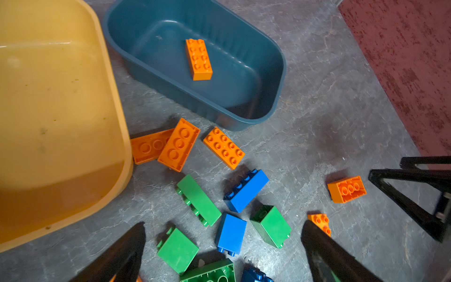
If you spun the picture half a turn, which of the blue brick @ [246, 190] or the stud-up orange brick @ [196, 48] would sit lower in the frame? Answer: the stud-up orange brick
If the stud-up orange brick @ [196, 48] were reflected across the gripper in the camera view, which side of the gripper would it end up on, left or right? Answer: right
